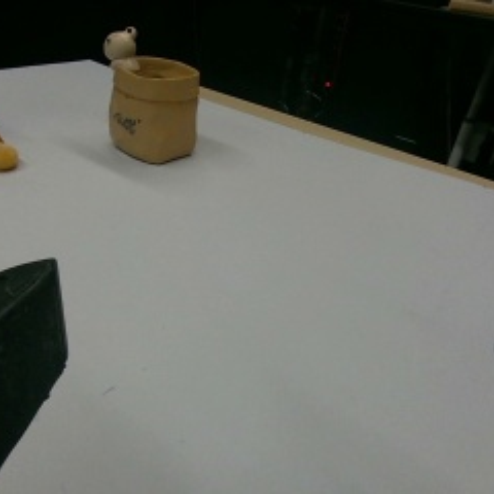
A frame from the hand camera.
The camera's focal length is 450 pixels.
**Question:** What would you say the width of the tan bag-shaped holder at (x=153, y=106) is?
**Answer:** around 7.8 cm

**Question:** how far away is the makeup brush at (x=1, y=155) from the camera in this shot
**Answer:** around 36.4 cm

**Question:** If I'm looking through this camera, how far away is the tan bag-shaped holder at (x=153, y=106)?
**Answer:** around 37.7 cm

